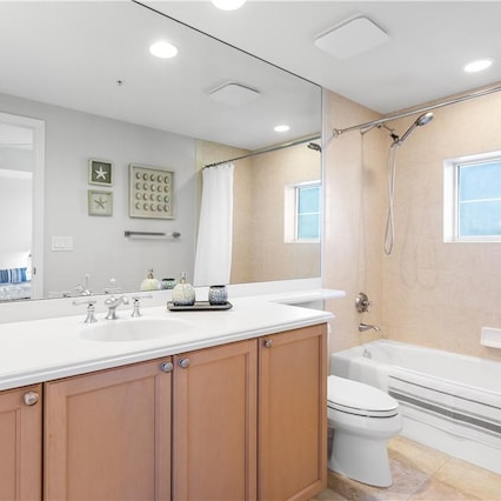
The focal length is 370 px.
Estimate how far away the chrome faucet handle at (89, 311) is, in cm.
149.8
